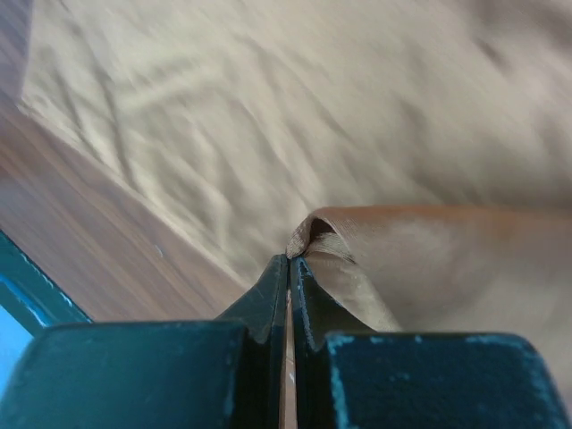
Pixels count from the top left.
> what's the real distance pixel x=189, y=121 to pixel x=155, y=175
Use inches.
2.0in
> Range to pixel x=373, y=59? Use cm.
16.8cm
